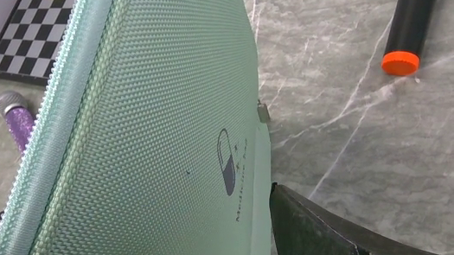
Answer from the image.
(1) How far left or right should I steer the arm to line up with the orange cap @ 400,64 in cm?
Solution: right: 21.9
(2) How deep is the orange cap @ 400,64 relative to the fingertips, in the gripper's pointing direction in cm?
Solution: 20.0
